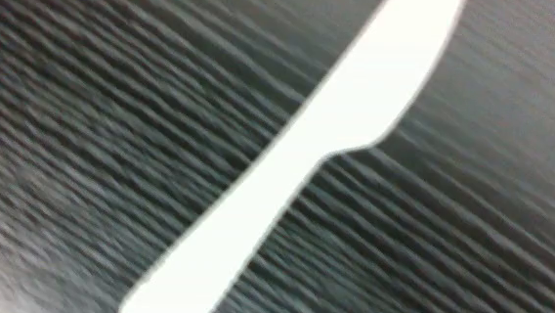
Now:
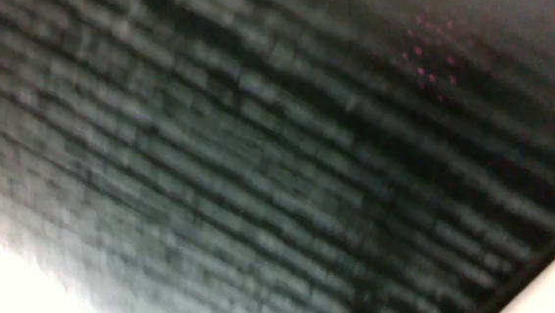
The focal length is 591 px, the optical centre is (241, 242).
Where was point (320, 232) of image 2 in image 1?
[171, 116]
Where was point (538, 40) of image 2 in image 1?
[278, 12]
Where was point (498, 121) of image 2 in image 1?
[262, 54]
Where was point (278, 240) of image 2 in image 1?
[148, 121]
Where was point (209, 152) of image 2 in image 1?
[109, 68]
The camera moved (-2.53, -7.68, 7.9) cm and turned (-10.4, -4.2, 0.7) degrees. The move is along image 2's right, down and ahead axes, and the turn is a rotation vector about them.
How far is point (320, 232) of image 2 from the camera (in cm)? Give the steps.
In image 1: (171, 116)
Lens distortion: small
With the camera's turn undone = (171, 116) rotated by (10.4, 4.2, -0.7) degrees = (210, 0)
Shift in y = 0 - 232 = -232 px
Pixels from centre = 0 - 242 = -242 px
Depth = (focal length * move down - pixels from centre * move ahead) / shift = (591 * (-7.68) - (-242) * 7.9) / (-232) = (-4538.88 - (-1911.8)) / (-232) = -2627.08 / (-232) = 11.3 cm
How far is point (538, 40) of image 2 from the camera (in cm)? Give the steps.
In image 1: (278, 12)
Lens distortion: small
With the camera's turn undone = (278, 12) rotated by (10.4, 4.2, -0.7) degrees = (324, -126)
Shift in x = 324 - 538 = -214 px
Pixels from centre = 324 - 241 = 83 px
Depth = (focal length * move right - pixels from centre * move ahead) / shift = (591 * (-2.53) - 83 * 7.9) / (-214) = (-1495.23 - 655.7) / (-214) = -2150.93 / (-214) = 10.1 cm
